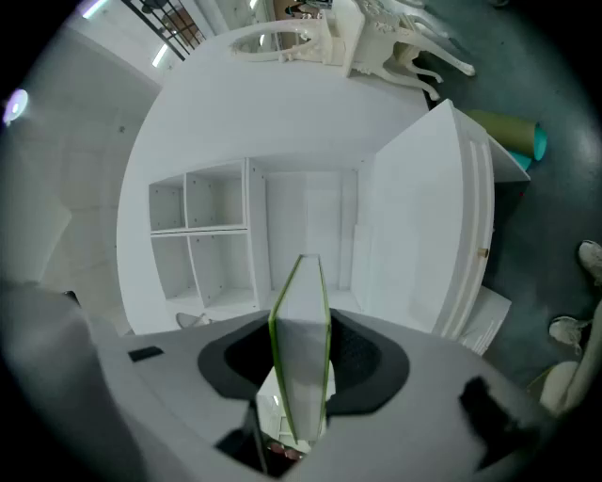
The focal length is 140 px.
Tell me which of the book at pixel (301, 347) and the spot at pixel (303, 125) sits nearer to the lens.
the book at pixel (301, 347)
Estimate the distance from the camera to the spot at pixel (250, 306).
669 mm
what depth is the spot at pixel (407, 315) at
317 mm
